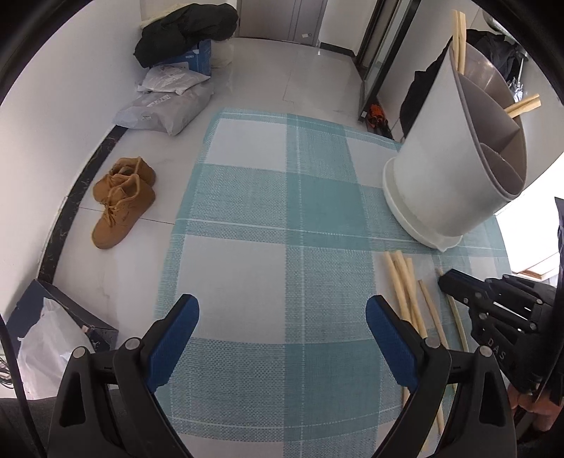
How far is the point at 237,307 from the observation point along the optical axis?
0.14 meters

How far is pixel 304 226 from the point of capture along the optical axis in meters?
0.17

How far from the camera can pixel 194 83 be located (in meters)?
0.74

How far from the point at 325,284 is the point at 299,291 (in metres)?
0.02

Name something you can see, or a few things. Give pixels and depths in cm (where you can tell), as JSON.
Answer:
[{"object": "white bag", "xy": [46, 338]}, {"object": "cloth", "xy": [282, 211], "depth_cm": 17.1}, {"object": "holder", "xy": [455, 169], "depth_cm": 10.7}]

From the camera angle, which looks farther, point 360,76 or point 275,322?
point 360,76

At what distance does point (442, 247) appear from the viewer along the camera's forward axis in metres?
0.16

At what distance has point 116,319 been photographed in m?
0.46

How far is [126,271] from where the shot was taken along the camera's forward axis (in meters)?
0.52

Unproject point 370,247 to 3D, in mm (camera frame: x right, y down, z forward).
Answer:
(74, 6, 170)

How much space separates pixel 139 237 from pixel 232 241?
572mm

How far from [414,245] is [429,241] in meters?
0.02

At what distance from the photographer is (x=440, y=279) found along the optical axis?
163 mm

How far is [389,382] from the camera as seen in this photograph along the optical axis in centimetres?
12.4

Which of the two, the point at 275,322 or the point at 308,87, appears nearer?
the point at 275,322

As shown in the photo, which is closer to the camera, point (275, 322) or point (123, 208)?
point (275, 322)

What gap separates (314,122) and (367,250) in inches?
6.43

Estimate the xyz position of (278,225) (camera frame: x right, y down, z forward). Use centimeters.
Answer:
(-0.2, -1.2, 16.5)
